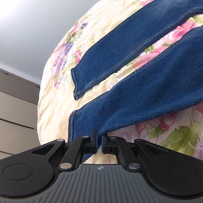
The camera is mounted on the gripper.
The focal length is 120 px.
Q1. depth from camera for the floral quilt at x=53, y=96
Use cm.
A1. 51.4

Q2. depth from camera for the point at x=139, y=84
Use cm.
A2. 20.7

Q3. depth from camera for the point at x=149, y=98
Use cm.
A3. 18.3

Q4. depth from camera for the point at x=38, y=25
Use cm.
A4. 152.1

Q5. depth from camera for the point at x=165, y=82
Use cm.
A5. 17.2

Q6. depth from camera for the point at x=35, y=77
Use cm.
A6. 256.3

